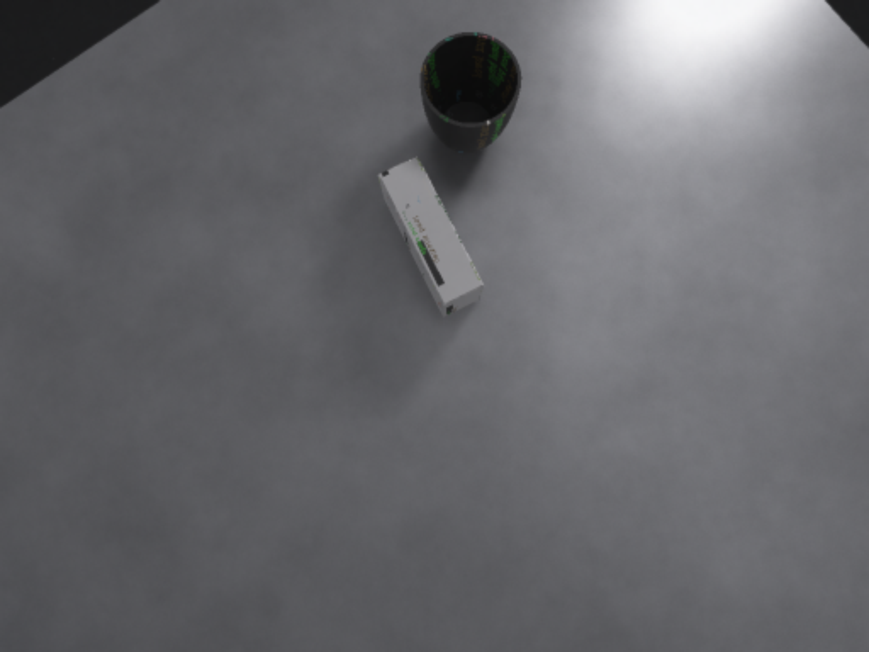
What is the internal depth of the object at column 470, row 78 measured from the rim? Approximately 5.5 centimeters
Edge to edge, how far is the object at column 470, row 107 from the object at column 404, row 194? Approximately 2.0 centimeters
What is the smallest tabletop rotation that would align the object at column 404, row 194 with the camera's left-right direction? Approximately 64 degrees
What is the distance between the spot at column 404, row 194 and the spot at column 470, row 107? Approximately 9.0 centimeters
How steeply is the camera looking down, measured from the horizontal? Approximately 82 degrees
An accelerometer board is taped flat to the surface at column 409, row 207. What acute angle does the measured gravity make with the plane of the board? Approximately 90 degrees
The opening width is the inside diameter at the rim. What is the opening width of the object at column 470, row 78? Approximately 5.0 centimeters
